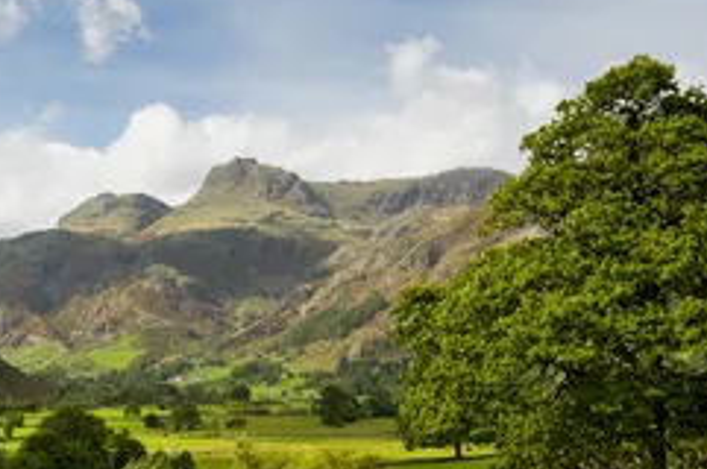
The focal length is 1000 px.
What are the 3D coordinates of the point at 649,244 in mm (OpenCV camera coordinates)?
(9474, 414, 34166)

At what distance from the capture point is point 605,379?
34.5 m

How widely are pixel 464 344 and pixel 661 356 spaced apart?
6544mm

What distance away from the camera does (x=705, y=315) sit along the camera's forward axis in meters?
32.4

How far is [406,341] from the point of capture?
140 feet

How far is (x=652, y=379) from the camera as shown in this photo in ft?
111

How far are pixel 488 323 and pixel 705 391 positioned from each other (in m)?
7.24

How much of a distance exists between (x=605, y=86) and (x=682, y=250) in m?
7.83

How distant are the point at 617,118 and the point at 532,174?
360 cm

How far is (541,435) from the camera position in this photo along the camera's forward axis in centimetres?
3414

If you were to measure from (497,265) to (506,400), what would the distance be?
204 inches

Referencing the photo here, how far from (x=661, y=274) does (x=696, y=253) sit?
1323 millimetres

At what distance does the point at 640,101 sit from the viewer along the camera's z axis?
1518 inches

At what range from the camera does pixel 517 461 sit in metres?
35.6

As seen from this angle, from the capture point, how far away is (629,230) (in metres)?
35.4

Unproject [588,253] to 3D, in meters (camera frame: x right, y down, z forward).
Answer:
(7.87, 0.73, 35.64)

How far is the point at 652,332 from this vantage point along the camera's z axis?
32280 millimetres

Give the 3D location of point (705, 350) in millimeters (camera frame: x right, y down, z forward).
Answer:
(10738, 3666, 32564)
